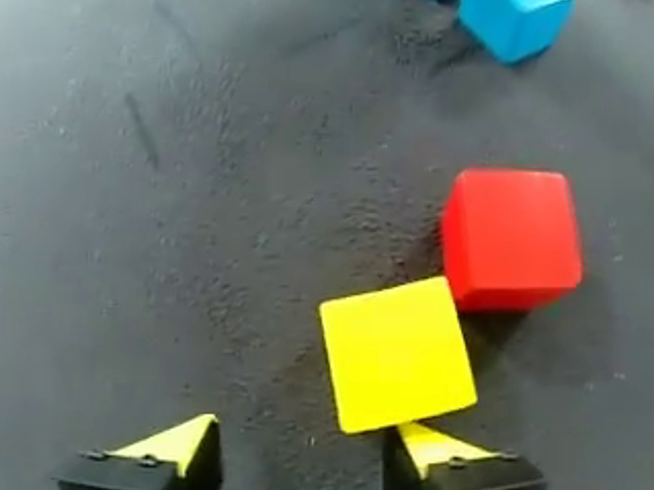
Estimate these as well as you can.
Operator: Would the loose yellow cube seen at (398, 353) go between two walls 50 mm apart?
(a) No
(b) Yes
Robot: (b)
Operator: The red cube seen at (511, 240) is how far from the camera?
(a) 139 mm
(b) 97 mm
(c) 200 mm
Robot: (b)
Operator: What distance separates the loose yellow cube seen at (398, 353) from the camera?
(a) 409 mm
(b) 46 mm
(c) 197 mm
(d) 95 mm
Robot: (d)
